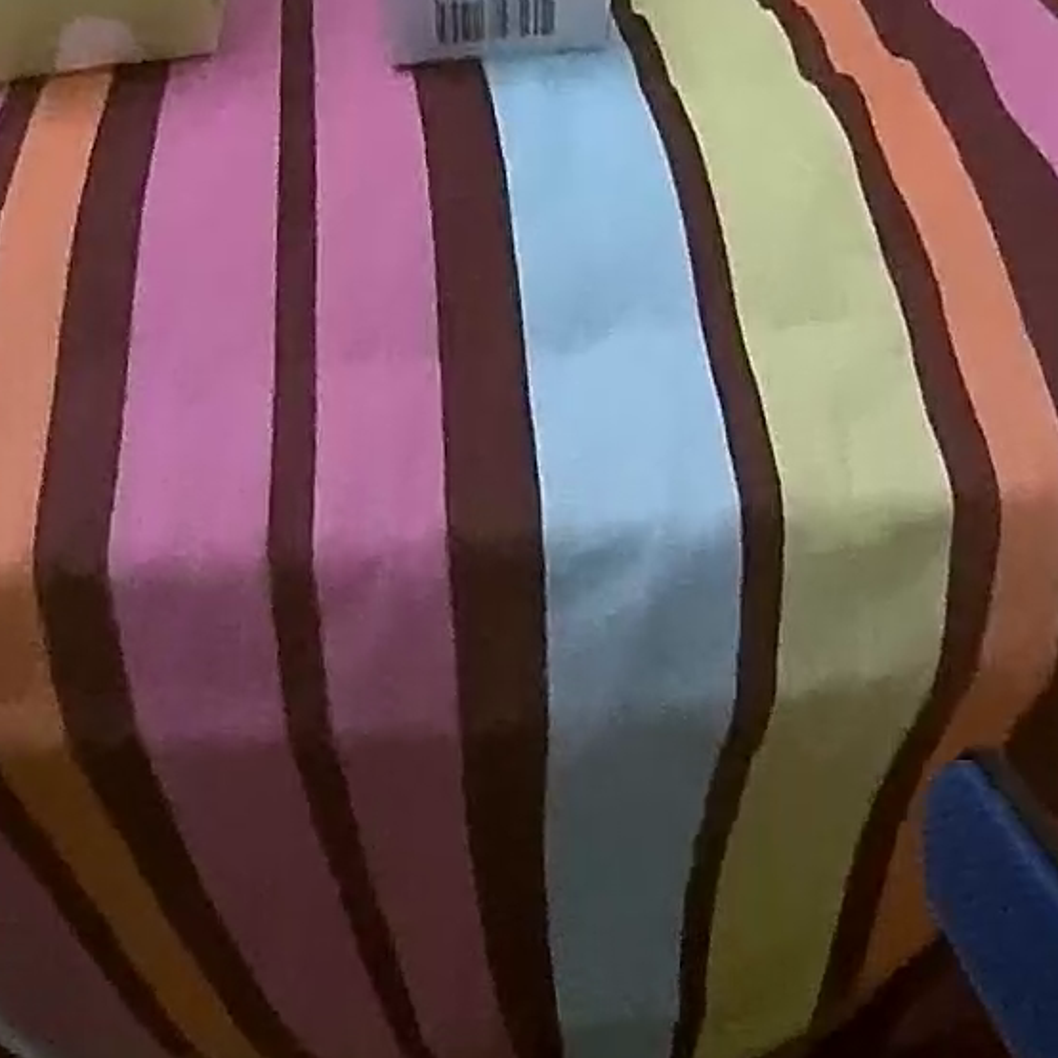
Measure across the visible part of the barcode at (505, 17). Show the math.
Actual span: about 2.5 cm
Opposite edges: (437, 22), (557, 14)
Apparent span = sqrt((557 - 437)^2 + (22 - 14)^2) = 120 px
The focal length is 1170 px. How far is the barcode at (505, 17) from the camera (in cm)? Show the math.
Distance = focal length * actual span / apparent span = 1170 * 2.5 / 120 = 24.4 cm
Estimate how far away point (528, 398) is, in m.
0.187
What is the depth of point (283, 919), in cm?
22.3
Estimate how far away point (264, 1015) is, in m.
0.256
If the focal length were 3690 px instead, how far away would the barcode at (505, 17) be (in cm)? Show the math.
Distance = focal length * actual span / apparent span = 3690 * 2.5 / 120 = 76.9 cm
